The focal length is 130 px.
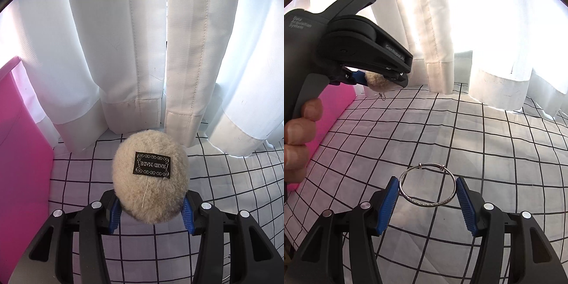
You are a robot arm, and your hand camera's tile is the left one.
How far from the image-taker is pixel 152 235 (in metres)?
0.146

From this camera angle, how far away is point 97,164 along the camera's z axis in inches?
8.24

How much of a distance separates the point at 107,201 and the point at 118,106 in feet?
0.495

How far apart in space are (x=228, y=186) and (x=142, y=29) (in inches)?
9.98

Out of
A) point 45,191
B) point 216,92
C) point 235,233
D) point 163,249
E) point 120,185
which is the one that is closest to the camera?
point 235,233

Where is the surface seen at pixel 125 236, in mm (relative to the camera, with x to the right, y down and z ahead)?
(-24, 124, 146)

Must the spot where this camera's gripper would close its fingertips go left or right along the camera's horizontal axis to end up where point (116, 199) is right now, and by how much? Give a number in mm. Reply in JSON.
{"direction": "left", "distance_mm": 26}

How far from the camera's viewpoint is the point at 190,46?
103mm

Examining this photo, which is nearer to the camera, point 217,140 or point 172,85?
point 172,85

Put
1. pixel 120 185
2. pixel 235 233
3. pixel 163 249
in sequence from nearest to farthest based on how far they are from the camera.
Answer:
pixel 235 233 → pixel 120 185 → pixel 163 249

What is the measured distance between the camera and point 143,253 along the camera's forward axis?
13.1cm

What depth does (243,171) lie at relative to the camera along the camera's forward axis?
194 mm

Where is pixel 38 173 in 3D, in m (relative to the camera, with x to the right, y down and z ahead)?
(-0.158, 0.044, 0.154)

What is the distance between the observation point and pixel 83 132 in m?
0.206

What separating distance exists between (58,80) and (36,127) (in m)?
0.084

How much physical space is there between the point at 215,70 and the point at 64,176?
10.57 inches

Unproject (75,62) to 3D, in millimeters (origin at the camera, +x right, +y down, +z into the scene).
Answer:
(-83, -98, 130)

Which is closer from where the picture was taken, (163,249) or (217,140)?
(163,249)

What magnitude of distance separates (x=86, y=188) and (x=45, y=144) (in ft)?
0.342

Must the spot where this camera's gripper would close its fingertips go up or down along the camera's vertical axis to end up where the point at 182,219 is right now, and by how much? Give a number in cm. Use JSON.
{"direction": "down", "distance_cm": 6.9}

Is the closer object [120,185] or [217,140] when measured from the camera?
[120,185]

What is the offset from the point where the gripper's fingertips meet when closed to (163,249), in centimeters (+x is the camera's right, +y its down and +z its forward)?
(1.7, 10.3, 0.4)

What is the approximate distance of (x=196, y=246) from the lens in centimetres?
13.1

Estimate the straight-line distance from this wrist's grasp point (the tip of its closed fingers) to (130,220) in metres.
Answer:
0.078

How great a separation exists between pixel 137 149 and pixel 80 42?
0.481 feet

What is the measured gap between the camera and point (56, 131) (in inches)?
8.81

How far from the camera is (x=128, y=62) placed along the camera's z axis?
0.145m
